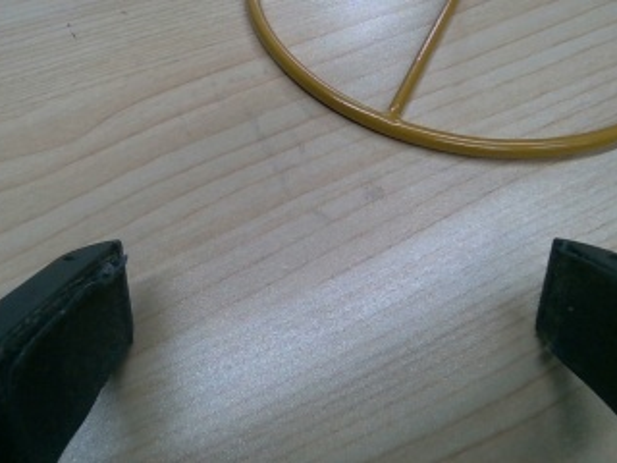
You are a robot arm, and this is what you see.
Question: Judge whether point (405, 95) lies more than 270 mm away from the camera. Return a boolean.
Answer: False

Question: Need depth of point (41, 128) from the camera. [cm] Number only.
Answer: 16.7

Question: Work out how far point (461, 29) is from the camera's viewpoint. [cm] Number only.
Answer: 19.4

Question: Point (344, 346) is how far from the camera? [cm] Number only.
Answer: 13.3

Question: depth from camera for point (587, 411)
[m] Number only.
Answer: 0.127

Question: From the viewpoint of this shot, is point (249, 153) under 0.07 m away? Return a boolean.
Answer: False

